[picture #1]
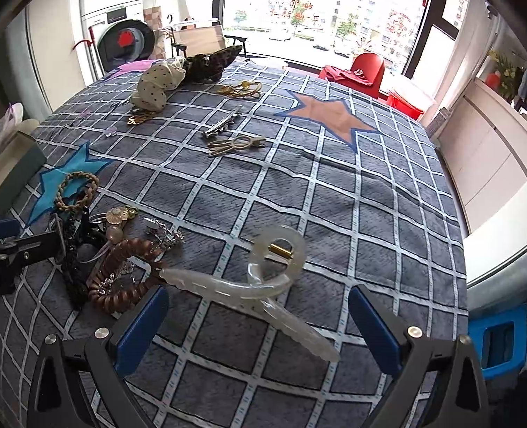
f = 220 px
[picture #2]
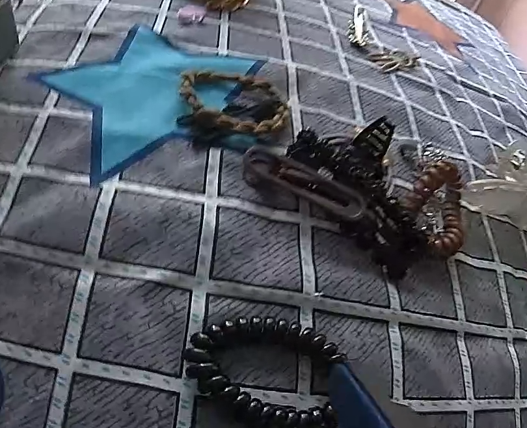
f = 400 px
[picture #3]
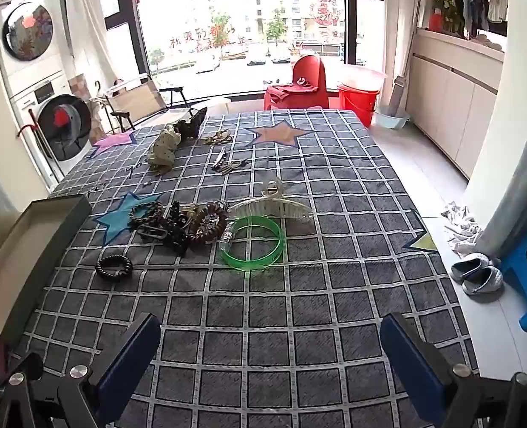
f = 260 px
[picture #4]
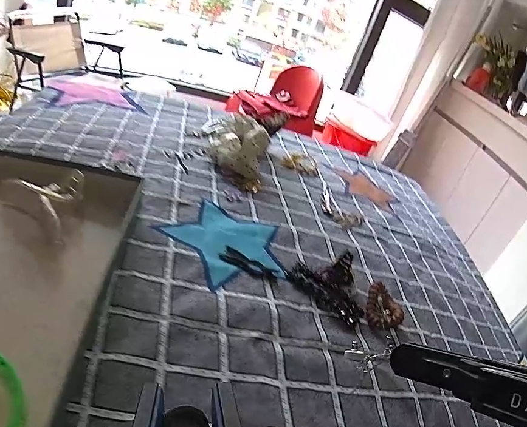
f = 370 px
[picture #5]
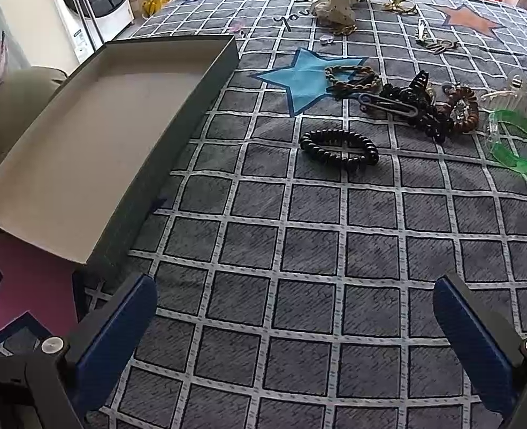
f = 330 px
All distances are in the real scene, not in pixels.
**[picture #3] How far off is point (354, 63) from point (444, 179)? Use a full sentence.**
The distance separating point (444, 179) and point (354, 63) is roughly 123.8 centimetres.

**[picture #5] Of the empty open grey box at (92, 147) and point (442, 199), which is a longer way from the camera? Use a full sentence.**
Between the empty open grey box at (92, 147) and point (442, 199), the object deeper in the scene is the empty open grey box at (92, 147).

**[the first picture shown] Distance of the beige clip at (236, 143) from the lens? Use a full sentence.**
In camera coordinates, the beige clip at (236, 143) has a depth of 20.0 centimetres.

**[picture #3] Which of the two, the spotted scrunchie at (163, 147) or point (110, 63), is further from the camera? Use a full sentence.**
Depth comparison of the spotted scrunchie at (163, 147) and point (110, 63): the farther is point (110, 63).

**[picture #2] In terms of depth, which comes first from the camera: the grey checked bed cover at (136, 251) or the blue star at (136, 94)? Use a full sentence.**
Looking at the grey checked bed cover at (136, 251) and the blue star at (136, 94), what sits nearer the lens is the grey checked bed cover.

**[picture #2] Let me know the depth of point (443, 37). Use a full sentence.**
The z-distance from the camera to point (443, 37) is 38.5 centimetres.

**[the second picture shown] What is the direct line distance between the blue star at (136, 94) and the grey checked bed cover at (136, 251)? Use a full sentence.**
As the crow flies, the blue star at (136, 94) to the grey checked bed cover at (136, 251) is 9.2 centimetres.

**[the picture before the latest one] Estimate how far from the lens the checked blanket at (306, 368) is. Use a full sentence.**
From the look of it, the checked blanket at (306, 368) is 26.0 centimetres from the camera.

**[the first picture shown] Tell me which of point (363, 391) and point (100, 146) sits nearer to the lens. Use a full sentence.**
Measured from the camera, the closer of point (363, 391) and point (100, 146) is point (363, 391).

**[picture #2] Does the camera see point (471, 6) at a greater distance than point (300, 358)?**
yes

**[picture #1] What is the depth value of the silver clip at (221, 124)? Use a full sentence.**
Seen from the camera, the silver clip at (221, 124) lies at a depth of 21.0 centimetres.

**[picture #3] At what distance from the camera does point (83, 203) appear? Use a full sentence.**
The photo places point (83, 203) at a depth of 38.4 centimetres.

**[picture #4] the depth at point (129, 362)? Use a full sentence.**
The z-distance from the camera to point (129, 362) is 21.0 centimetres.

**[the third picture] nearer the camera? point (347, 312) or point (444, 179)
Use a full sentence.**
For point (347, 312) versus point (444, 179), closer to the camera is point (347, 312).

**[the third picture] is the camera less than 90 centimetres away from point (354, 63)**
no

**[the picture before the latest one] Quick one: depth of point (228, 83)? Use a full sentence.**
From where the picture was taken, point (228, 83) is about 223.5 centimetres away.

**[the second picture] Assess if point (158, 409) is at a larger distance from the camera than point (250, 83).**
no

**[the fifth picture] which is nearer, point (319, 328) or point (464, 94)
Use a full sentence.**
Of point (319, 328) and point (464, 94), the camera is closer to point (319, 328).

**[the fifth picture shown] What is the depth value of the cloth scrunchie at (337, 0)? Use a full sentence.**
The depth of the cloth scrunchie at (337, 0) is 37.5 centimetres.

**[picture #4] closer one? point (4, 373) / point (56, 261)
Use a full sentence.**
Comparing point (4, 373) with point (56, 261), the nearer to the camera is point (4, 373).

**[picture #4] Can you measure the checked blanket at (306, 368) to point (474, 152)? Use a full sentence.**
Between the checked blanket at (306, 368) and point (474, 152), the distance is 192.8 centimetres.

